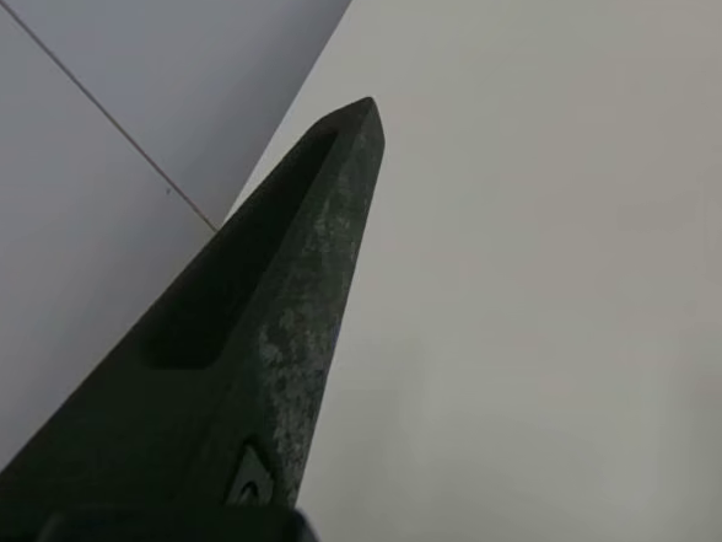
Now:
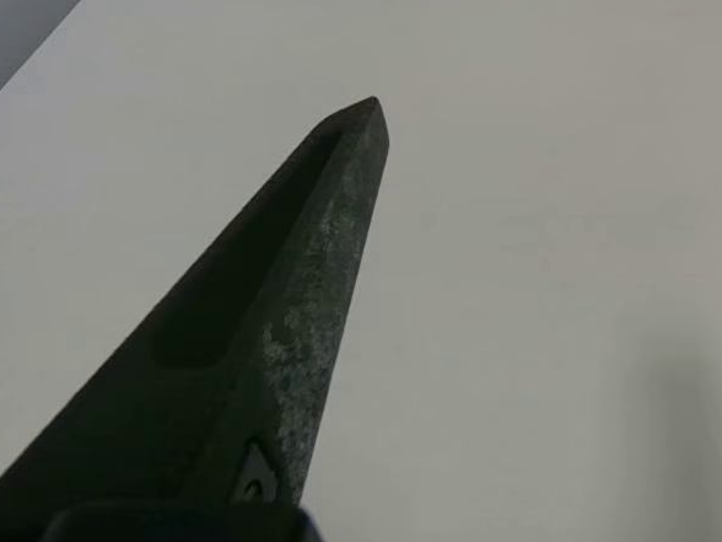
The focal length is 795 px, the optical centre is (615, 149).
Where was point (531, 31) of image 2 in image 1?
[708, 49]
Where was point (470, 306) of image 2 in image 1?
[669, 316]
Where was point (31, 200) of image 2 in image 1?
hidden
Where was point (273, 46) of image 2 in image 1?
[482, 77]
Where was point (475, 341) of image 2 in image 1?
[676, 347]
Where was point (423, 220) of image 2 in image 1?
[623, 237]
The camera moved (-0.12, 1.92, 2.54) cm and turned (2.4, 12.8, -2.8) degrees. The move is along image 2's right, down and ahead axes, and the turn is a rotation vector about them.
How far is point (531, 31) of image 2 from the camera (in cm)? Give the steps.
In image 1: (708, 49)
Lens distortion: small
Corrected for the turn = (708, 49) rotated by (-2.4, -12.8, 2.8) degrees = (534, 83)
Parallax in y = 83 − 31 = 52 px
Pixels from centre = 83 − 149 = -66 px
Depth = (focal length × move down − pixels from centre × move ahead) / parallax = (795 × 1.92 − (-66) × 2.54) / 52 = (1526.4 − (-167.64)) / 52 = 1694.04 / 52 = 32.6 cm
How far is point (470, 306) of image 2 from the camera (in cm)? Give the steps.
In image 1: (669, 316)
Lens distortion: small
Corrected for the turn = (669, 316) rotated by (-2.4, -12.8, 2.8) degrees = (481, 351)
Parallax in y = 351 − 306 = 45 px
Pixels from centre = 351 − 149 = 202 px
Depth = (focal length × move down − pixels from centre × move ahead) / parallax = (795 × 1.92 − 202 × 2.54) / 45 = (1526.4 − 513.08) / 45 = 1013.32 / 45 = 22.5 cm
